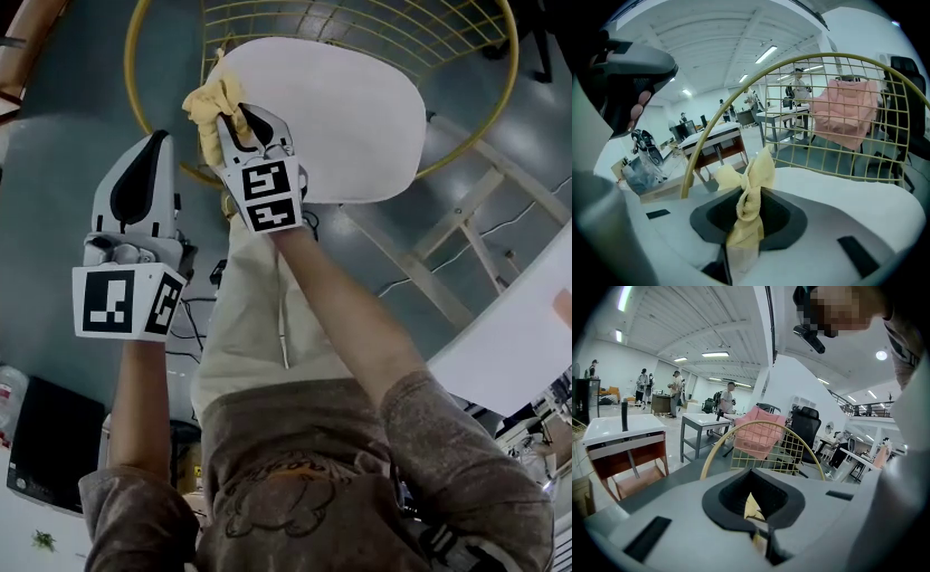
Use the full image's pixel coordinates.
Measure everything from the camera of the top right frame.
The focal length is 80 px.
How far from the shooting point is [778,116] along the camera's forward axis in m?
0.91

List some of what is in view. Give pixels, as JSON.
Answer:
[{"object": "cloth", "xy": [749, 195]}]

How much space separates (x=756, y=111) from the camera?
3.55 metres

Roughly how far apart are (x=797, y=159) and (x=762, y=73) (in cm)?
90.9

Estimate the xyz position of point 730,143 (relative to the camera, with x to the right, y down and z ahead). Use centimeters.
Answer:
(-31.4, -1.0, 120.9)

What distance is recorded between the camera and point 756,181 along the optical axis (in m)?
0.10

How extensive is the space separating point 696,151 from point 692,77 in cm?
443.4

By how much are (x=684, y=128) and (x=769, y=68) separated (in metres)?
3.44

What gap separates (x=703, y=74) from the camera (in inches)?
105.83

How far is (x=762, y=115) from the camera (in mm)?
1064

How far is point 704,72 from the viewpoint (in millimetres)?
2551

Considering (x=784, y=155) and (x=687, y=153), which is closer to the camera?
(x=687, y=153)

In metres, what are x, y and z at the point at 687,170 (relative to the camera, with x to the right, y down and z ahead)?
(-0.118, 0.047, 0.130)

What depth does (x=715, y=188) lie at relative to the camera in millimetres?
707

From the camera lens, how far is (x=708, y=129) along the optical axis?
0.16 m

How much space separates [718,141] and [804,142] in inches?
45.10

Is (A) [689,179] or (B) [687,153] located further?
(B) [687,153]

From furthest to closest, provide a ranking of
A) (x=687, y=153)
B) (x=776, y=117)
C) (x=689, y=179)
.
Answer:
(x=776, y=117), (x=687, y=153), (x=689, y=179)
